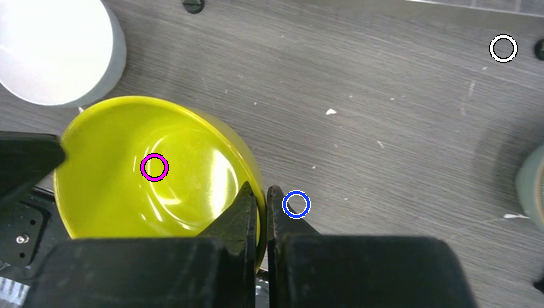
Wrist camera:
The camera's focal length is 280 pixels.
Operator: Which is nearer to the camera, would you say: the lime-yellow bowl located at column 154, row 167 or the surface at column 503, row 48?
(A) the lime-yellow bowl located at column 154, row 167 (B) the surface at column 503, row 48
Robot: A
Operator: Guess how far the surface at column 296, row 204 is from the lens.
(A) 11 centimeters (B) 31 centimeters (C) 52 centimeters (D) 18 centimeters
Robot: B
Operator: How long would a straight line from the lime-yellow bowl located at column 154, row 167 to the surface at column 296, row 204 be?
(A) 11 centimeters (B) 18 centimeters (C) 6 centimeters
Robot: B
